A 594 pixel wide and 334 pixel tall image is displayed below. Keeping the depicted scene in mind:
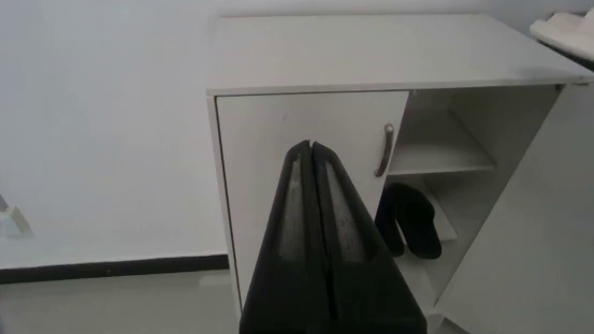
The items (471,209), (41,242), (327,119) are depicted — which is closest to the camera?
(327,119)

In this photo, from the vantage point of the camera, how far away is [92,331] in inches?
35.94

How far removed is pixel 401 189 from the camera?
85.4 cm

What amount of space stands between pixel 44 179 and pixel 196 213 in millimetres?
351

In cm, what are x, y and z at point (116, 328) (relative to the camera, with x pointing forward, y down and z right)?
(92.3, 43.5, -48.7)

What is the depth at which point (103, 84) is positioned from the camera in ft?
2.149

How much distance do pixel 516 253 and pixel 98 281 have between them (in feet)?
3.474

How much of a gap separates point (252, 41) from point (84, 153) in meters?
0.487

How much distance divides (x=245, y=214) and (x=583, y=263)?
54.9 centimetres

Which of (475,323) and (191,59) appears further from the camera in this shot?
(475,323)

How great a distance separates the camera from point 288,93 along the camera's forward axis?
410mm

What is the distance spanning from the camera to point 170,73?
2.164 feet

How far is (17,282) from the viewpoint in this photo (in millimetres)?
981

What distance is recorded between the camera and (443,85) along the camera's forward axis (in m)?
0.432

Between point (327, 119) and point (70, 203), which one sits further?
point (70, 203)

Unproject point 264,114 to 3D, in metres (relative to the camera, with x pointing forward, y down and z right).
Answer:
(0.418, -0.063, -0.039)

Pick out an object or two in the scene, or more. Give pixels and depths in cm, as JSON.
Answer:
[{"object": "cabinet", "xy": [371, 51], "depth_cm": 49.2}]

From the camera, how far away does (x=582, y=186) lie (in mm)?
529
